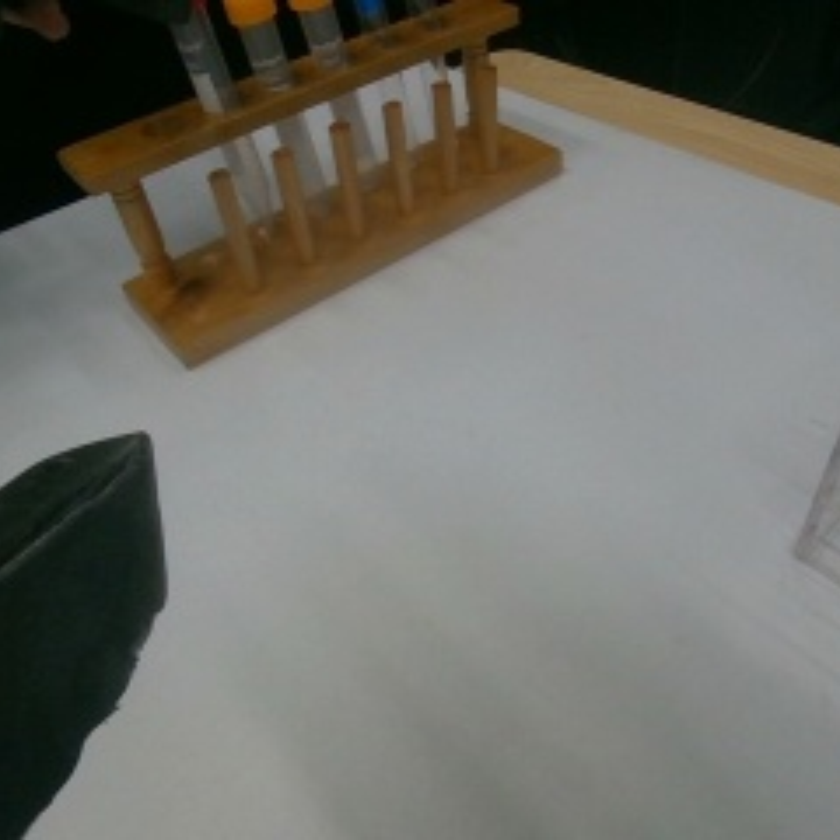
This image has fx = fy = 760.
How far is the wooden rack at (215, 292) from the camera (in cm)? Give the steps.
Physical size ≈ 20.6 cm
Edge pixels: (138, 253), (493, 80)
Size in pixels = √((493 - 138)² + (253 - 80)²) = 395 px
Depth = focal length · physical size / size in pixels = 760 · 20.6 / 395 = 39.6 cm
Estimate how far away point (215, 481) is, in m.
0.297
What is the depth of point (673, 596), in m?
0.245
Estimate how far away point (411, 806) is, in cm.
20.7
